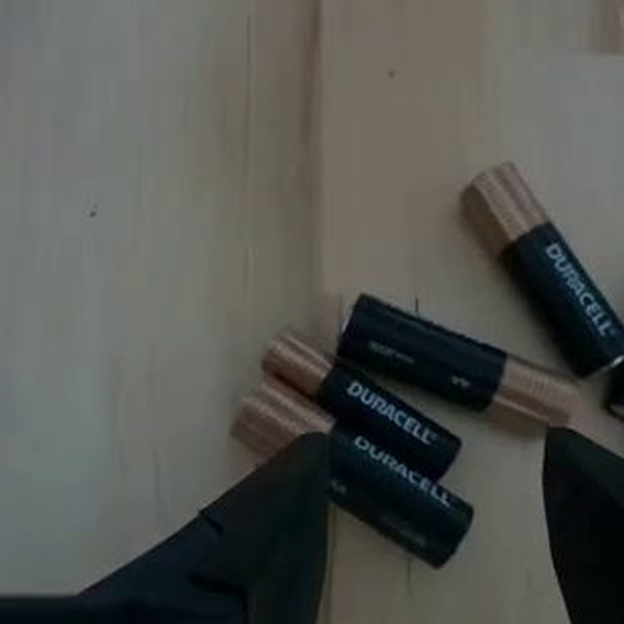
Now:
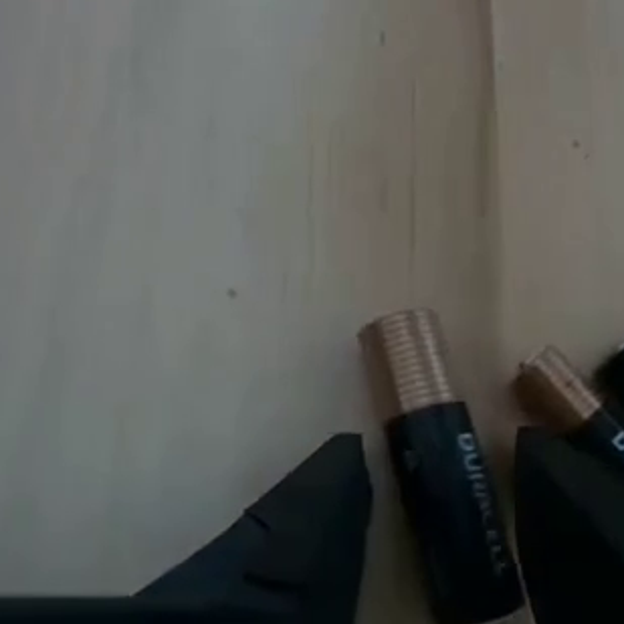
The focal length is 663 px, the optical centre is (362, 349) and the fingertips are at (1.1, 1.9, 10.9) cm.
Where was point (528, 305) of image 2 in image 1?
[343, 223]
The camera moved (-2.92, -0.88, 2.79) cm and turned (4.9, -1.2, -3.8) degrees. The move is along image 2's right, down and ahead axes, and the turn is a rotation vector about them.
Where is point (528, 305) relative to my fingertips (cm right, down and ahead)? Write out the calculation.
Same point in image 1: (343, 223)
Lens distortion: small
Without the rotation = (343, 223) rotated by (-4.9, 1.2, 3.8) degrees = (363, 280)
Disparity in x = 363 − 528 = -165 px
Pixels from centre = 363 − 362 = 1 px
Depth = (focal length × move right − pixels from centre × move ahead) / disparity = (663 × (-2.92) − 1 × 2.79) / (-165) = (-1935.96 − 2.79) / (-165) = -1938.75 / (-165) = 11.8 cm
Right of the camera = (x − centre x) × depth / focal length = (528 − 362) × 11.8 / 663 = 3.0 cm
Down from the camera = (y − centre y) × depth / focal length = (305 − 349) × 11.8 / 663 = -0.8 cm
Offset = (right, down, depth) − fingertips = (3.0, -0.8, 11.8) − (1.1, 1.9, 10.9) = (1.9, -2.7, 0.9) cm
Would closing now pinch that exact spot? no
